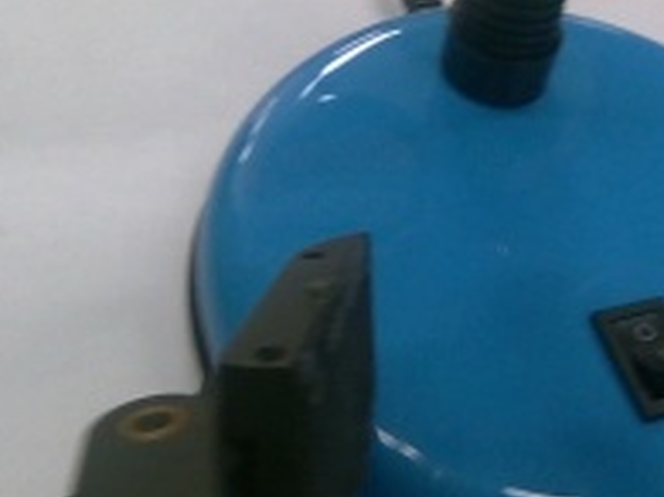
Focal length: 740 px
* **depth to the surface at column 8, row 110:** 18.6 cm
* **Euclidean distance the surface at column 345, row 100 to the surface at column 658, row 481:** 9.5 cm
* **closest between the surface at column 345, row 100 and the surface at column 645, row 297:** The surface at column 645, row 297
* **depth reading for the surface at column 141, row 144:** 18.0 cm
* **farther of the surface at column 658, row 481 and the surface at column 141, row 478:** The surface at column 658, row 481
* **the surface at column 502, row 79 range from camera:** 15.0 cm
